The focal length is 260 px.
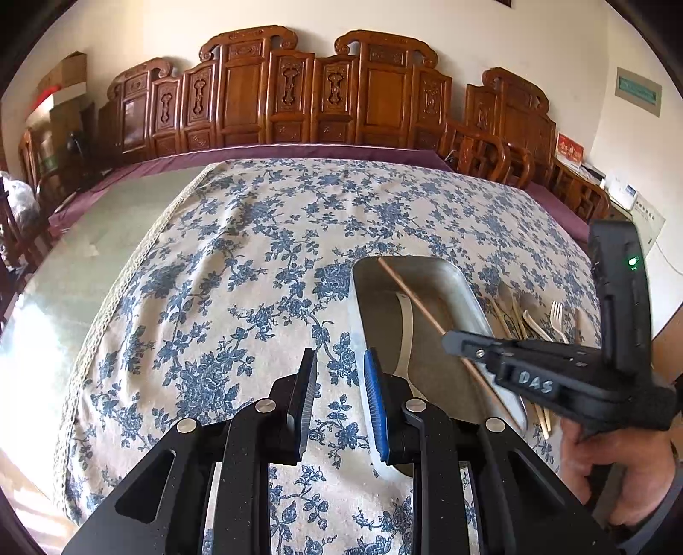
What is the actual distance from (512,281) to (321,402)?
1.093ft

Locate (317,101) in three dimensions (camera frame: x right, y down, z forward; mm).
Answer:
(-115, -913, 1024)

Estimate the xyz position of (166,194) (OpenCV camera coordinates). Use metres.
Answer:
(-0.397, -0.218, 0.471)

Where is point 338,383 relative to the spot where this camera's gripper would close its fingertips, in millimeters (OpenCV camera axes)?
(-2, 49, 95)

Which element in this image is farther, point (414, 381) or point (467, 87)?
point (467, 87)

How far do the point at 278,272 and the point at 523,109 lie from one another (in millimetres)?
1691

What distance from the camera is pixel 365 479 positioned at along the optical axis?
16.6 cm

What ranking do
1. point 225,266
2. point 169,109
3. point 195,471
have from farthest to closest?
point 169,109 → point 225,266 → point 195,471

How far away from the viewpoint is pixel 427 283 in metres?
0.294

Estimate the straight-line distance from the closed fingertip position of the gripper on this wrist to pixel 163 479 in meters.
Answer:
0.100

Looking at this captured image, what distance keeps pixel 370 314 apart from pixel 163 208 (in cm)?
46.1

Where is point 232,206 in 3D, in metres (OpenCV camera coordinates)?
(-0.191, -0.147, 0.417)

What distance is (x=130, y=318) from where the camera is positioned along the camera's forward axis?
0.243 meters

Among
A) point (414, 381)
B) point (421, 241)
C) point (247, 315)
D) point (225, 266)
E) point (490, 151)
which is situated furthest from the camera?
point (490, 151)

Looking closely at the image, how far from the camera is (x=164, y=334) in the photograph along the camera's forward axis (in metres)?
0.240

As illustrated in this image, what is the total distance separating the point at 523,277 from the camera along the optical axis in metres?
0.358

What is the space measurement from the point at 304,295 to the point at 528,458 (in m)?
0.269

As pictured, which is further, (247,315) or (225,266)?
(225,266)

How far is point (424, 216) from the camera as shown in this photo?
1.476 ft

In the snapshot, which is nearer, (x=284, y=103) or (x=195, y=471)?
(x=195, y=471)

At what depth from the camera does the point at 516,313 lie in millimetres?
295

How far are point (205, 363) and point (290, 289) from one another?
0.420ft

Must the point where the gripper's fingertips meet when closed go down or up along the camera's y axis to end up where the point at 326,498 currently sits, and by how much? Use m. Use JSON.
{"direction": "down", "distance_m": 0.123}

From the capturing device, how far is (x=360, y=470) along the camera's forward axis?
17.1cm

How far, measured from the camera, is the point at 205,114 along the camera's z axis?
3.260 ft

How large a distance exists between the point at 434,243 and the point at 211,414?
14.86 inches

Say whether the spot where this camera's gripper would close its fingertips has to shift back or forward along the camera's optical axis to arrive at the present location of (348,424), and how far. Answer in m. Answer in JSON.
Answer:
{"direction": "forward", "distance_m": 0.069}
